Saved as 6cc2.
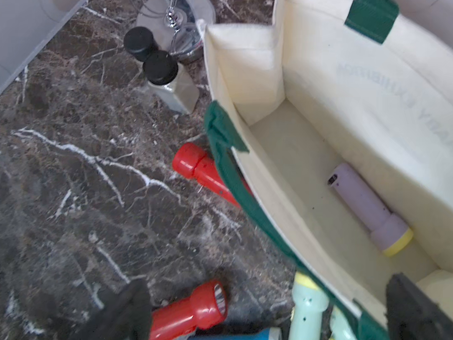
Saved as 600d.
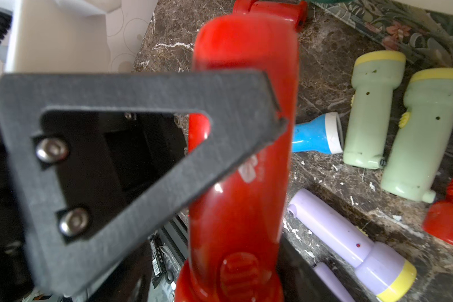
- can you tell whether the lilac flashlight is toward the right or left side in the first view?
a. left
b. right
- b
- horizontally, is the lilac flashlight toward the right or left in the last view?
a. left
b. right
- b
